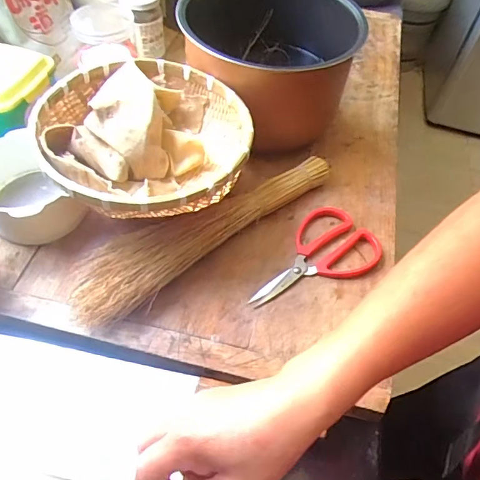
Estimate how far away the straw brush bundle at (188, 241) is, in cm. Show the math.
Endpoints: (75, 315), (313, 156)
Actual span ≈ 32.5 cm
Apparent span = sqrt((313 - 75)^2 + (315 - 156)^2) = 286 px
Focal length ≈ 450 px
Distance = focal length * actual span / apparent span = 450 * 32.5 / 286 = 51.1 cm
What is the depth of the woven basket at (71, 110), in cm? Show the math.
Endpoints: (31, 137), (253, 137)
Actual span ≈ 24.1 cm
Apparent span = 253 - 31 = 222 px
Distance = focal length * actual span / apparent span = 450 * 24.1 / 222 = 48.9 cm
